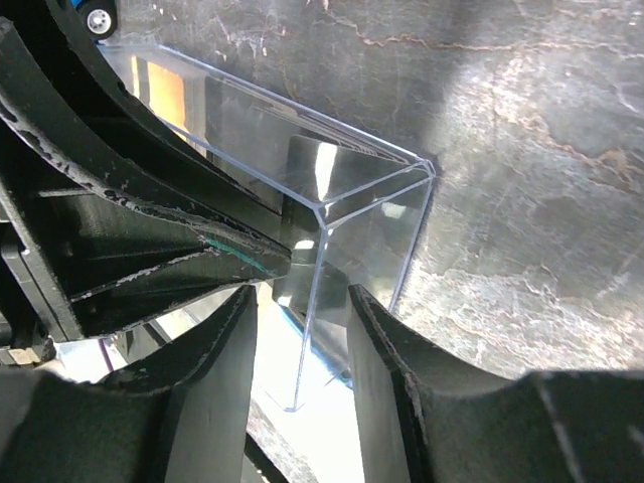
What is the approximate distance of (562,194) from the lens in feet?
0.44

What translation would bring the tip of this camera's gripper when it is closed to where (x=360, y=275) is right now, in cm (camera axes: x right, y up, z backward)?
(2.2, 0.5, -2.0)

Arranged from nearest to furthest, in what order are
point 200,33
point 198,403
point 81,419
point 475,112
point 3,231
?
1. point 81,419
2. point 198,403
3. point 3,231
4. point 475,112
5. point 200,33

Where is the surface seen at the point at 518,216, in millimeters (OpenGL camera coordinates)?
(65, 8, -146)

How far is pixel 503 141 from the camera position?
141 millimetres

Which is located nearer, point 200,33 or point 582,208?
point 582,208

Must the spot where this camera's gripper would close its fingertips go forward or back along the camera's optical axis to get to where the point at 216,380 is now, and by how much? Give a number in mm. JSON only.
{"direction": "back", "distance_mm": 72}

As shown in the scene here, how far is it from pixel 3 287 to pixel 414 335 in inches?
4.57

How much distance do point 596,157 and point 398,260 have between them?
7.7cm

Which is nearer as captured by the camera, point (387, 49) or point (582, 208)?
point (582, 208)

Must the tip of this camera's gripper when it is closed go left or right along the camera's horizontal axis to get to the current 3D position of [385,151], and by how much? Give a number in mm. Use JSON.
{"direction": "right", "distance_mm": 32}

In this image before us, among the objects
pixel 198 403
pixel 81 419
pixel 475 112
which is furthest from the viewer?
pixel 475 112

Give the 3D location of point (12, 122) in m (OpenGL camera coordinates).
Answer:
(-0.065, 0.025, -0.088)

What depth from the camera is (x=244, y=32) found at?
0.667 feet

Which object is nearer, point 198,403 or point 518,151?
point 198,403

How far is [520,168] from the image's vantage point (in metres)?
0.14

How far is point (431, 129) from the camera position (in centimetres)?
15.6

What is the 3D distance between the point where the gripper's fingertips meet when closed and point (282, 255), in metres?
0.02

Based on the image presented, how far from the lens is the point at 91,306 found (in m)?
0.15

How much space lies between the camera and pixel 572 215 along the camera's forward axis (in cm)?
13.5

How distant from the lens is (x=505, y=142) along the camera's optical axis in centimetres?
14.1

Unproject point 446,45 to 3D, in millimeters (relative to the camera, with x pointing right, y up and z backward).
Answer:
(40, 64, -142)

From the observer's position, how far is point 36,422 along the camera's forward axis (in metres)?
0.03

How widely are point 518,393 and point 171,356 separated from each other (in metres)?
0.07

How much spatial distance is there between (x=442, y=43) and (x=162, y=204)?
10.3cm

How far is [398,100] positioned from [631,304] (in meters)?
0.10

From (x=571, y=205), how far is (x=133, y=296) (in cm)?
15.0
